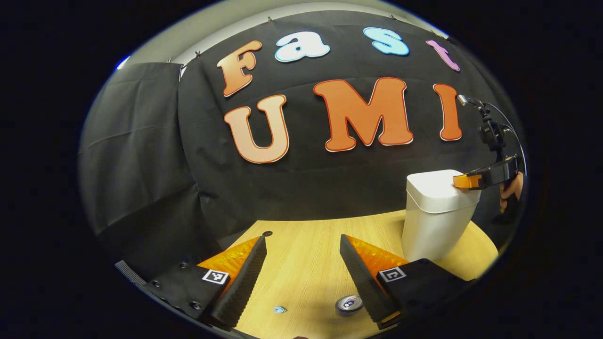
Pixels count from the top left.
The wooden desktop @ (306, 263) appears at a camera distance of 40 cm.
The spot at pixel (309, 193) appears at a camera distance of 60 cm.
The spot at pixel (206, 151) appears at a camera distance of 63 cm.
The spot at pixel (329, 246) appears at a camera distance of 47 cm.
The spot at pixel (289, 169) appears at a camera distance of 59 cm.
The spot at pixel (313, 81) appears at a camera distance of 45 cm.
